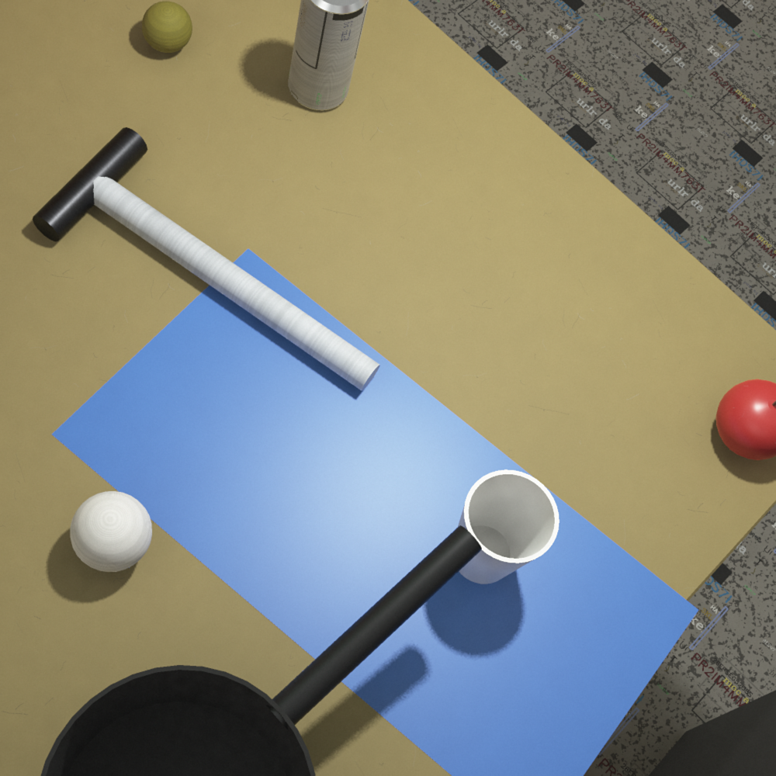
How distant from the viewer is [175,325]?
3.361 ft

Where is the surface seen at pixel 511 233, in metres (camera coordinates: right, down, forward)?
(0.106, -0.132, 1.113)

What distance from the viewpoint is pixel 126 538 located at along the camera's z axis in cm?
89.6

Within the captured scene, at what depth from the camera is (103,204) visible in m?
1.037

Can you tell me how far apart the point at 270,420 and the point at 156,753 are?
262 mm

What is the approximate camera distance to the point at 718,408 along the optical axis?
104.6cm

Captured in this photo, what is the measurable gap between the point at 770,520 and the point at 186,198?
1201 mm

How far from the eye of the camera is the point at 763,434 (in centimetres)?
101.4

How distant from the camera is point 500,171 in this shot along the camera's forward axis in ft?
3.731

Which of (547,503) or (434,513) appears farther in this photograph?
(434,513)

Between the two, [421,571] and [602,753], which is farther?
[602,753]

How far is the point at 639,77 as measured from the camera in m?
2.262

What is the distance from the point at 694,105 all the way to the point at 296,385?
1.459 m

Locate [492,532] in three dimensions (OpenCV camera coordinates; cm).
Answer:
(8.0, 11.0, 99.3)

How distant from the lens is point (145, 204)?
1.038m

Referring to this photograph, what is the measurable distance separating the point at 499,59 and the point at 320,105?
1177 millimetres

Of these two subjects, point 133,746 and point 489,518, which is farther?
point 489,518
